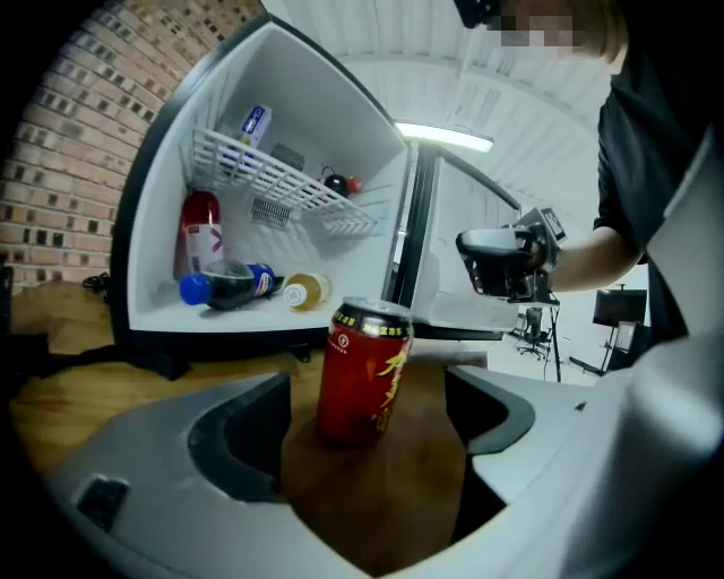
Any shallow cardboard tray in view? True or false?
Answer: False
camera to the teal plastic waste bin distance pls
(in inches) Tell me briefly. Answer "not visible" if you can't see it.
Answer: not visible
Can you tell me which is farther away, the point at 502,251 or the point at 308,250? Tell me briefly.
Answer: Farther: the point at 308,250
